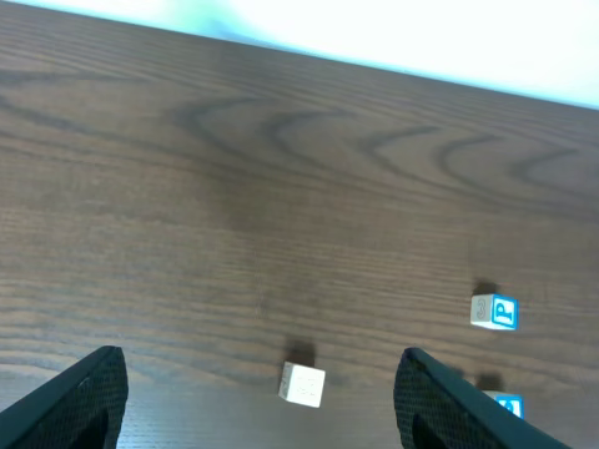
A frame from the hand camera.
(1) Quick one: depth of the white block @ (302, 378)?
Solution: 13.7 in
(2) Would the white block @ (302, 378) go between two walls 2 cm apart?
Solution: no
